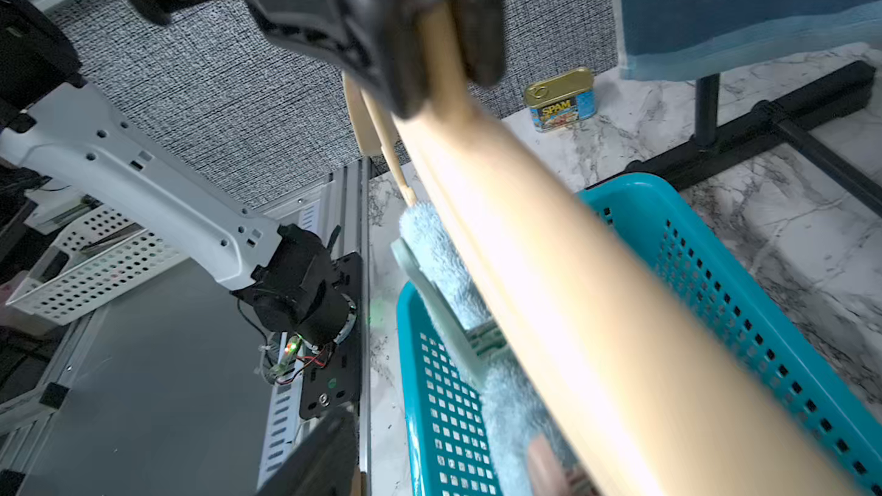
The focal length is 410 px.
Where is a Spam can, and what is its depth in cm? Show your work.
Location: (559, 99)
Opposite edges: (529, 110), (592, 89)
Apparent size = sqrt((592 - 529)^2 + (110 - 89)^2) = 66 px
True size ≈ 9.3 cm
Distance = focal length * true size / apparent size = 410 * 9.3 / 66 = 57.8 cm
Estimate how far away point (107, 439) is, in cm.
53.3
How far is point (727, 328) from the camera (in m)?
0.308
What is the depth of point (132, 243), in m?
0.673
